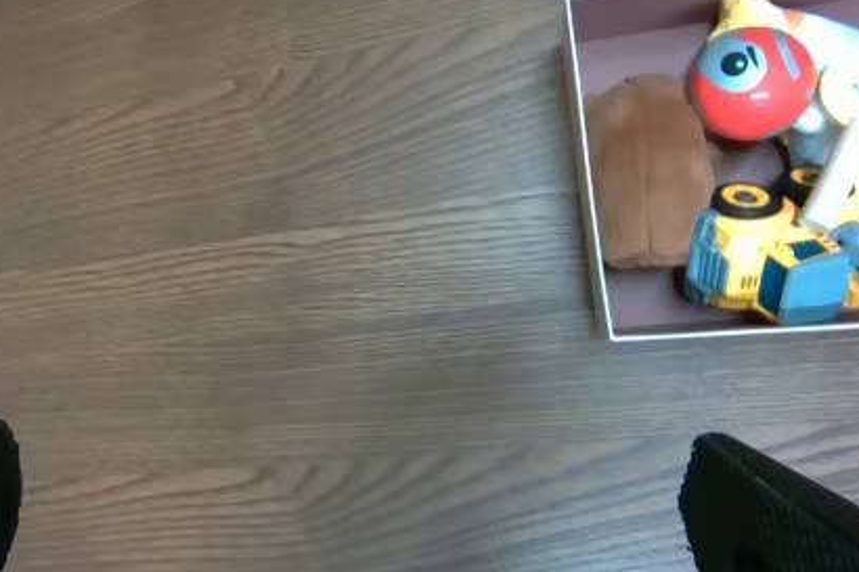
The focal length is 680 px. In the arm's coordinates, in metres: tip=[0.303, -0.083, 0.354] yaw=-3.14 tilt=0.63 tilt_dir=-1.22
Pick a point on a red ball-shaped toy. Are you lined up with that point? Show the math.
Red ball-shaped toy: at (757, 76)
Spot straight below the gripper: (491, 341)
Error right in the picture ≈ 0.137 m
Error up in the picture ≈ 0.136 m
Picture right, in the arm's axes = (cos(yaw), sin(yaw)) = (cos(-3.14), sin(-3.14)) = (-1.000, -0.002)
Picture up, in the arm's axes = (-sin(yaw), cos(yaw)) = (0.002, -1.000)
Move = error right * picture right + error up * picture up = 0.137 * (-1.000, -0.002) + 0.136 * (0.002, -1.000) = (-0.137, -0.136) m
Goal = tip + move = (0.303, -0.083) + (-0.137, -0.136) = (0.166, -0.219) m
Distance to move = sqrt((-0.137)^2 + (-0.136)^2) = 0.193 m
Lined up (within 0.02 m)? 0.193 >= 0.02, so no
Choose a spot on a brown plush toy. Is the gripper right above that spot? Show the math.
Brown plush toy: at (644, 128)
Spot straight below the gripper: (491, 341)
Error right in the picture ≈ 0.085 m
Error up in the picture ≈ 0.115 m
Picture right, in the arm's axes = (cos(yaw), sin(yaw)) = (cos(-3.14), sin(-3.14)) = (-1.000, -0.002)
Picture up, in the arm's axes = (-sin(yaw), cos(yaw)) = (0.002, -1.000)
Move = error right * picture right + error up * picture up = 0.085 * (-1.000, -0.002) + 0.115 * (0.002, -1.000) = (-0.085, -0.115) m
Goal = tip + move = (0.303, -0.083) + (-0.085, -0.115) = (0.218, -0.198) m
Distance to move = sqrt((-0.085)^2 + (-0.115)^2) = 0.143 m
Lined up (within 0.02 m)? 0.143 >= 0.02, so no
